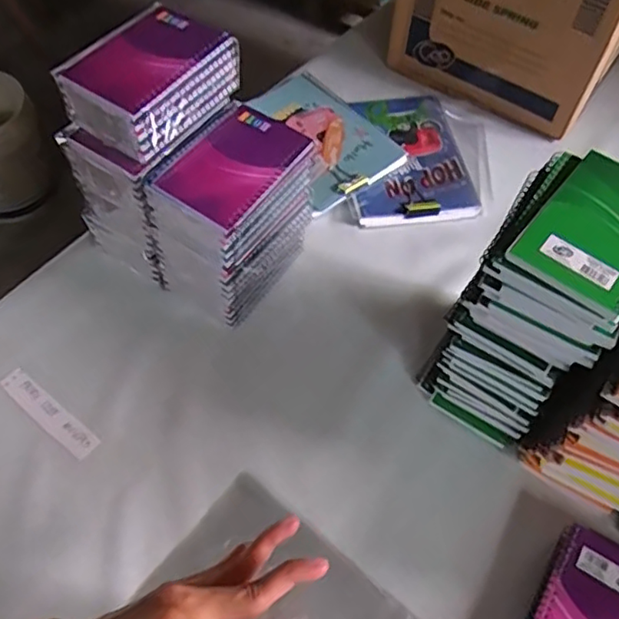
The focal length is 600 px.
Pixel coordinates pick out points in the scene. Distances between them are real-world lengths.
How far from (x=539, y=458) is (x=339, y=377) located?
19.8 centimetres

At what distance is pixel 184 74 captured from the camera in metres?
0.51

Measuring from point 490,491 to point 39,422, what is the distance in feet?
1.40

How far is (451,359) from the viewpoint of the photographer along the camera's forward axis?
532 millimetres

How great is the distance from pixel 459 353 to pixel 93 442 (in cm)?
34.6

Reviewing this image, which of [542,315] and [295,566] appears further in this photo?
[542,315]

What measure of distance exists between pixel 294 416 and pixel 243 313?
0.414ft

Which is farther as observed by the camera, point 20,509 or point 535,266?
point 20,509

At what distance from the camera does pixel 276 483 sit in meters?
0.55

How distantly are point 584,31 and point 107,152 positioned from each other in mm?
569

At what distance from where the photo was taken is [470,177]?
765 millimetres

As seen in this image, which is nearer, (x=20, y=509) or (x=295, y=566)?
(x=295, y=566)

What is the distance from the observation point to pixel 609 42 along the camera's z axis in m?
0.71

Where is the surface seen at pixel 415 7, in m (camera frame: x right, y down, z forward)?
(0.148, -0.423, 0.836)

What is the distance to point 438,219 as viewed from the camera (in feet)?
2.38

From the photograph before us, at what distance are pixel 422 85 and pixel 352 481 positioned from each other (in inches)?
25.00

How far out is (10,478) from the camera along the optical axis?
0.53 meters

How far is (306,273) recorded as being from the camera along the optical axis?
66.1 cm

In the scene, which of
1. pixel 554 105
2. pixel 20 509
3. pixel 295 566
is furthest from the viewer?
pixel 554 105

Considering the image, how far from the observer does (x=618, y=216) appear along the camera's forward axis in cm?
41.8

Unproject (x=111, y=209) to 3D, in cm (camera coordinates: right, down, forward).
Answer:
(-20.3, -10.3, 61.2)

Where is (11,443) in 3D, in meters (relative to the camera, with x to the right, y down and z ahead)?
(-0.276, 0.124, 0.553)

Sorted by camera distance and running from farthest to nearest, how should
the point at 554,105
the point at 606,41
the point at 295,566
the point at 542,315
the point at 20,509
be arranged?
the point at 554,105 > the point at 606,41 > the point at 20,509 > the point at 542,315 > the point at 295,566
